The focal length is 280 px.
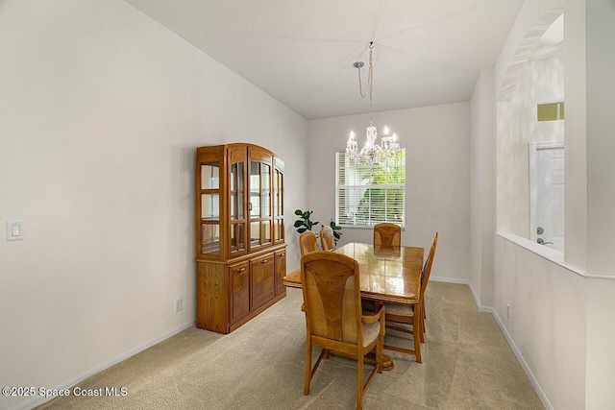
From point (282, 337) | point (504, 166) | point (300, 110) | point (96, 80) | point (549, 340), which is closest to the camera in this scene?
point (549, 340)

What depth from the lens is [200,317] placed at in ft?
9.68

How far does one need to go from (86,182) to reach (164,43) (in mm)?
1520

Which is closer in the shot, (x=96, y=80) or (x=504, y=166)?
(x=96, y=80)

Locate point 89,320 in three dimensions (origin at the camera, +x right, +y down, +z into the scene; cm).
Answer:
(-165, 87, 211)

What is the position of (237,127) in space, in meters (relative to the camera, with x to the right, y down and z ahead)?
(-0.92, -1.03, 3.68)

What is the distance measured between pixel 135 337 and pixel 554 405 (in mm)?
3100

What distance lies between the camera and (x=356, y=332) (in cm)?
170

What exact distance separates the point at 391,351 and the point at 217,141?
2.89 meters

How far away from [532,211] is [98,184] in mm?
4461

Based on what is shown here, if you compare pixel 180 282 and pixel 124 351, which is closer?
pixel 124 351

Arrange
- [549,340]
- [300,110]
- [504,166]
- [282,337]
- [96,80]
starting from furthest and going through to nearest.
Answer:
[300,110]
[504,166]
[282,337]
[96,80]
[549,340]

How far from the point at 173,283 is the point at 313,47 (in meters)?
2.83

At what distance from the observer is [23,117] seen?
1.76 m

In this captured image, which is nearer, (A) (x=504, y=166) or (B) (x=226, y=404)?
(B) (x=226, y=404)

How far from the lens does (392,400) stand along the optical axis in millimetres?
1863

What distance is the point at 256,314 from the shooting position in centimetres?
328

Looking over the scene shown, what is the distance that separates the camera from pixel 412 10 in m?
2.34

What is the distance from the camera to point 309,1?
225 cm

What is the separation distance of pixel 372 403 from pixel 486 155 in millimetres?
3119

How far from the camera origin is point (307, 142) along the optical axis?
5664 millimetres

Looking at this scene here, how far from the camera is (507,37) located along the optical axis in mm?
2766

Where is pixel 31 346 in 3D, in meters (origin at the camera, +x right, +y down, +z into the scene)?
(-1.78, 0.91, 1.80)
